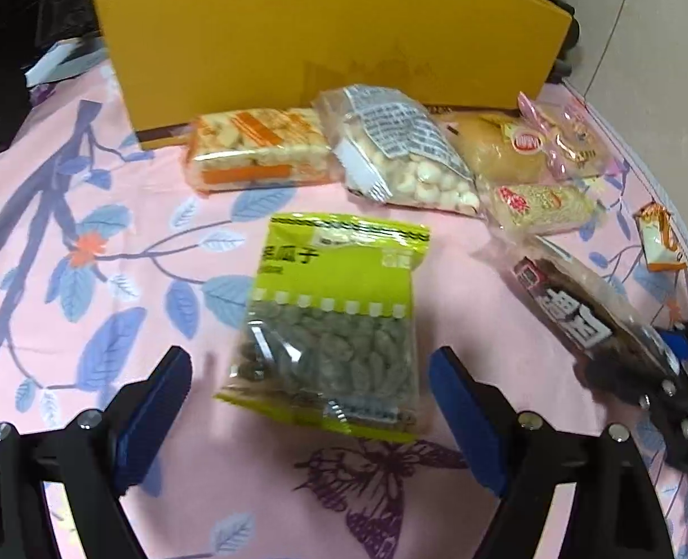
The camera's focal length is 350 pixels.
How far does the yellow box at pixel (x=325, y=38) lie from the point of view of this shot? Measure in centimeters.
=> 16.3 cm
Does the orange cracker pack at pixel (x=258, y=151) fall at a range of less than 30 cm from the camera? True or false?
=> true
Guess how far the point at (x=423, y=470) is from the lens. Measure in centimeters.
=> 12.7 cm
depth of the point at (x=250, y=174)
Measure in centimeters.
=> 17.9 cm
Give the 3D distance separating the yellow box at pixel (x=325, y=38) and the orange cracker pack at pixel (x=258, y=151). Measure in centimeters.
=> 7.9 cm
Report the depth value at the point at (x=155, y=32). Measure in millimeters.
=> 129 mm
